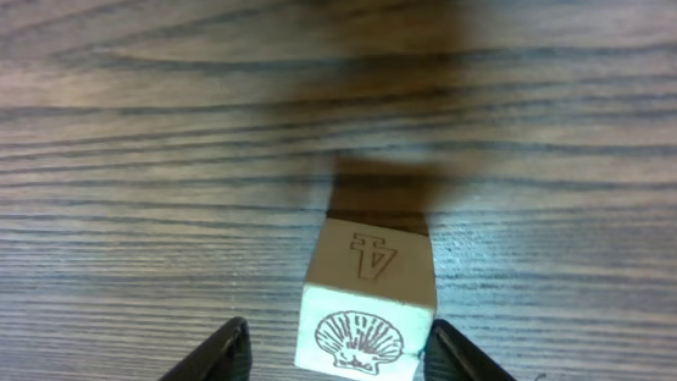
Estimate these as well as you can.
**Work out how far pixel [381, 163] is from the camera's viewpoint. Report lengths in centimeters. No need to be exact.**
11

**Which has the lower depth value, pixel [243, 288] or pixel [327, 101]?**
pixel [327, 101]

**Calculate the distance from pixel [305, 45] to pixel [249, 359]. Report lengths in centimeters. No need to be exact.**
8

**Report the depth value at pixel [249, 359]. Report lengths in centimeters. No need to be exact.**
10

**Pixel [197, 59] from pixel [670, 220], distance? Report lengths in centimeters. No need to be exact.**
13

**depth from camera for pixel [197, 59]
Report lengths in centimeters. No need to be exact.**
10

**Please report the distance between the lens and pixel [670, 220]. Report lengths in centimeters. No need to be exact.**
10

